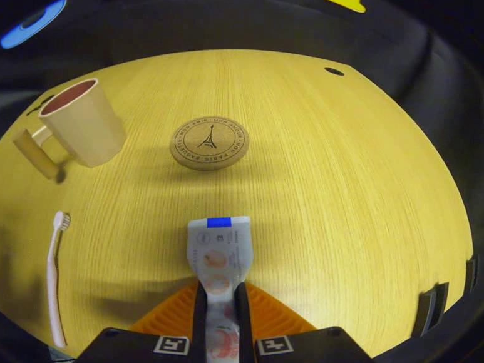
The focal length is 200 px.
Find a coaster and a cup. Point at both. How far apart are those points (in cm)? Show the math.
Coaster: at (209, 146), depth ≈ 22.5 cm
Cup: at (81, 121), depth ≈ 15.4 cm
Offset across the image ≈ 13.1 cm
Depth offset = 22.5 - 15.4 = 7.1 cm
Total distance = sqrt(offset across the image^2 + depth offset^2) = sqrt(13.1^2 + 7.1^2) = 14.9 cm
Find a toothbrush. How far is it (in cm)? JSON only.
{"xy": [61, 218], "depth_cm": 17.4}
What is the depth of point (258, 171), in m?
0.203
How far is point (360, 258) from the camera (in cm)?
14.3
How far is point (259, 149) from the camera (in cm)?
21.9
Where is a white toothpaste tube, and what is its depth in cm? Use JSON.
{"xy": [220, 241], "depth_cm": 14.0}
